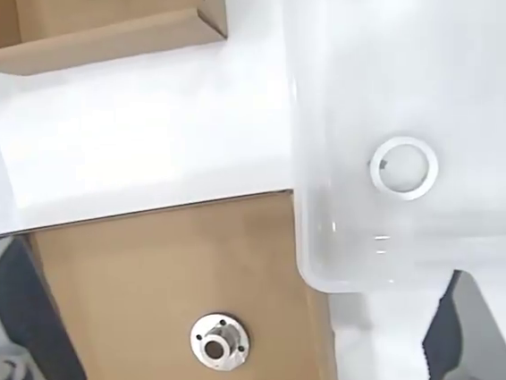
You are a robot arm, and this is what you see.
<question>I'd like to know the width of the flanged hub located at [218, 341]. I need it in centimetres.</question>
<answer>Width-wise, the flanged hub located at [218, 341] comes in at 5.6 cm.</answer>
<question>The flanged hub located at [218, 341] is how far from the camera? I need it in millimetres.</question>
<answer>The camera is separated from the flanged hub located at [218, 341] by 385 mm.</answer>
